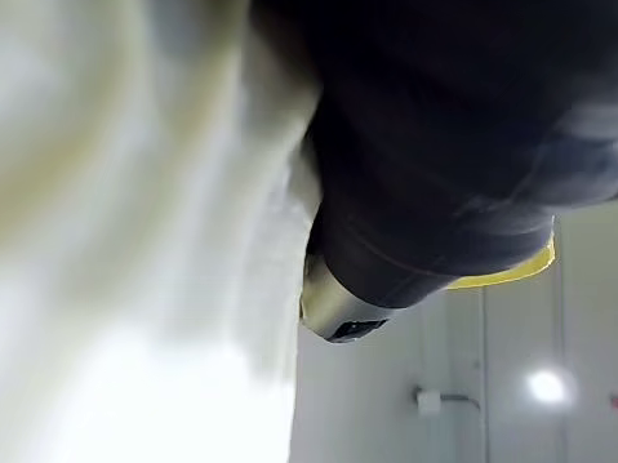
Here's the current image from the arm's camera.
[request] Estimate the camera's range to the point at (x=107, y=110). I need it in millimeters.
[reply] 74mm.
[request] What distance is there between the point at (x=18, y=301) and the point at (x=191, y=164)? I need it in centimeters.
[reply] 3.7cm.
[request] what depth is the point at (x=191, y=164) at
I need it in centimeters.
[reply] 8.0cm.
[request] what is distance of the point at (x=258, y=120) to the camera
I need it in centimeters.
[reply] 8.5cm.
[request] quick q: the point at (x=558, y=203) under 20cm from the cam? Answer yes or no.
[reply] Yes.
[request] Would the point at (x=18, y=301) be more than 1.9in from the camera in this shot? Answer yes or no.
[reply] Yes.
